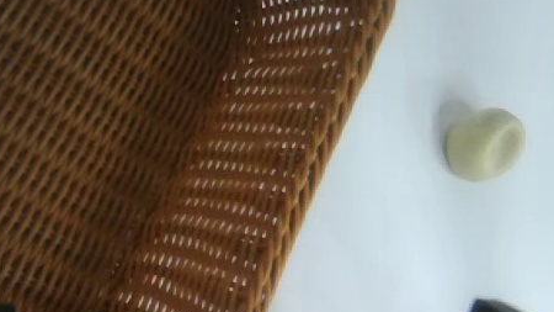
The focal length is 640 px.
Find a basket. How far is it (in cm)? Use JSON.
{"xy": [132, 181], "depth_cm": 33.1}
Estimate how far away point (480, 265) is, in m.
0.54
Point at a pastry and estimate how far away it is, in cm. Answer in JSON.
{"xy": [485, 142], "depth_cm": 47.4}
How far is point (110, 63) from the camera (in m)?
0.32
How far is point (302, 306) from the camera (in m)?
0.42
